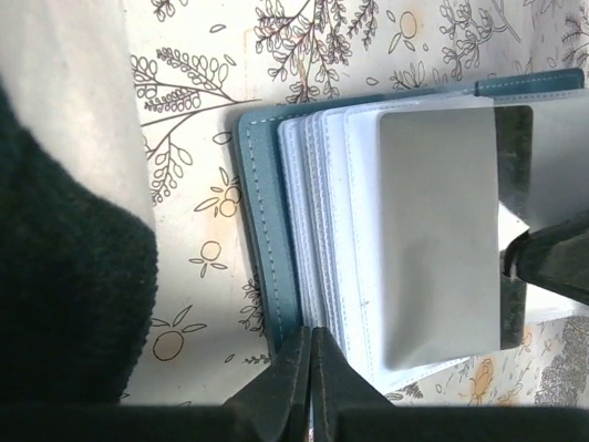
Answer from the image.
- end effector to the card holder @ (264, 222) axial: 16 mm
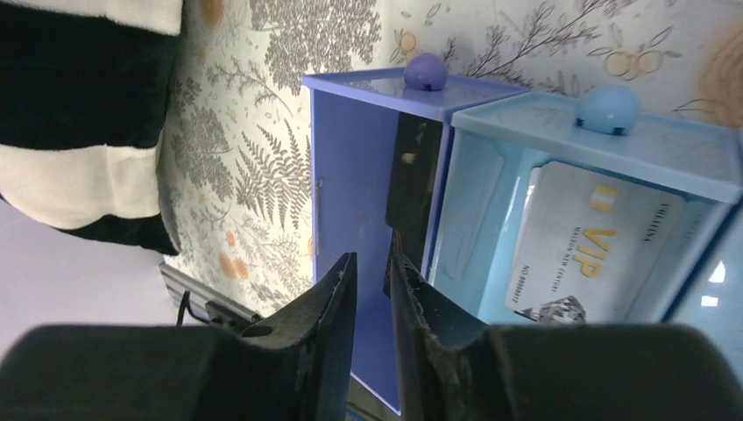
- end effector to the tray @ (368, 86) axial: 57 mm
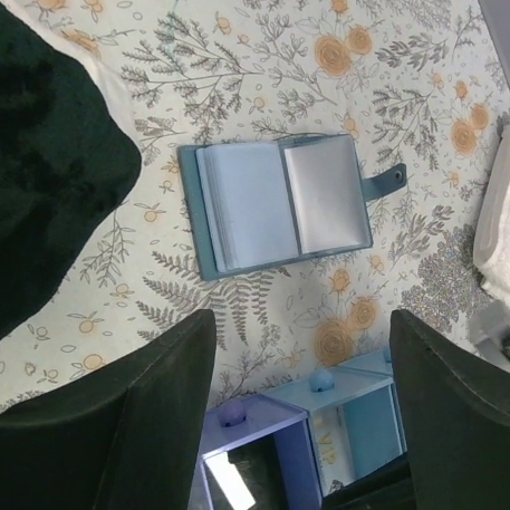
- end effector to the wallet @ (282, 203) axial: 198 mm
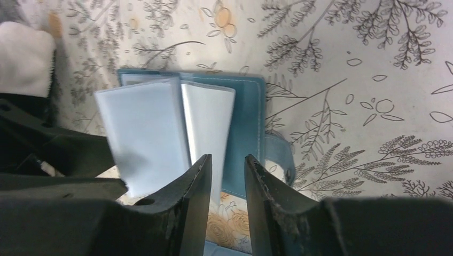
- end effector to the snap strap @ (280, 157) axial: 12 mm
